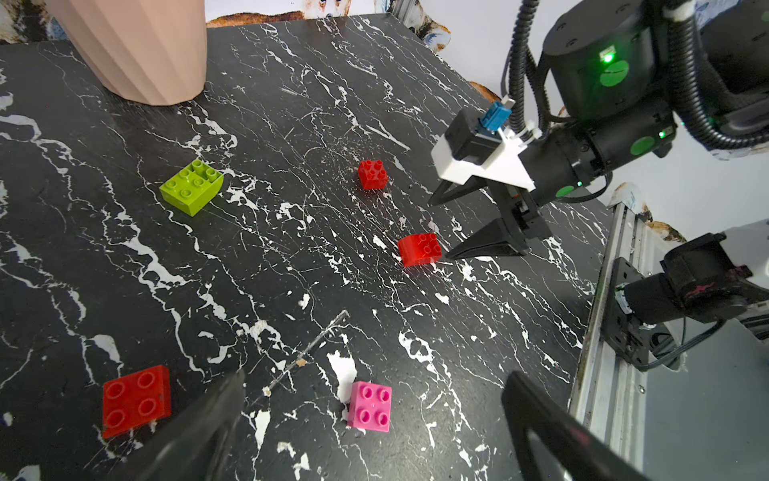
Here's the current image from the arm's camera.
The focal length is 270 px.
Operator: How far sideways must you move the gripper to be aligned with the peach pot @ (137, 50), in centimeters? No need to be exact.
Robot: With respect to the gripper tips, the lateral displacement of the peach pot @ (137, 50) is 23 centimeters to the left.
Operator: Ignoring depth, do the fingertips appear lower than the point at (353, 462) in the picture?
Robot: Nope.
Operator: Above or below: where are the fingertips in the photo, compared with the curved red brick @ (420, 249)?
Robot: In the photo, the fingertips are below the curved red brick @ (420, 249).
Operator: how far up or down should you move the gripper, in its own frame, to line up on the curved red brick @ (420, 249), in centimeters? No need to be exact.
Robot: The up/down offset of the curved red brick @ (420, 249) from the tool axis, in the gripper's own frame, is 7 centimeters down.
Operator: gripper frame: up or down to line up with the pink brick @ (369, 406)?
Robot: In gripper coordinates, the vertical direction toward the pink brick @ (369, 406) is down.
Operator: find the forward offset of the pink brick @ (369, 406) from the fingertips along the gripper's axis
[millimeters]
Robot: The pink brick @ (369, 406) lies ahead of the gripper tips, along the gripper axis, by 80 millimeters.
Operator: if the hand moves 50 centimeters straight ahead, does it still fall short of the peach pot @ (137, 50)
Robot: nope
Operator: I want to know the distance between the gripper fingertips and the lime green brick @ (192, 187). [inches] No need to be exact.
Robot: Distance from the claw tips to the lime green brick @ (192, 187) is estimated at 10 inches.
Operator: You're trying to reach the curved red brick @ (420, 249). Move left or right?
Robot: For alignment with the curved red brick @ (420, 249), the direction of travel is right.
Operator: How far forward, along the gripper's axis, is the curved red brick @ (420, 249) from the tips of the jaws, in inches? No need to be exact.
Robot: Along the tool axis, the curved red brick @ (420, 249) sits beyond the tool tip by 8 inches.
